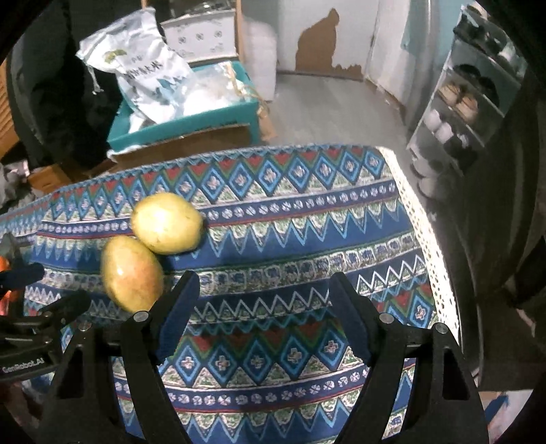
| camera depth of the cloth seen at <290, 239> | 9.1 inches |
| depth to the spot at pixel <291, 265> | 8.6 inches |
| 3D dist the spot at pixel <371, 75> to the cloth seen at <290, 239> | 67.2 inches |
| Distance (the spot at pixel <397, 75>, the spot at pixel <358, 252>) | 60.3 inches |
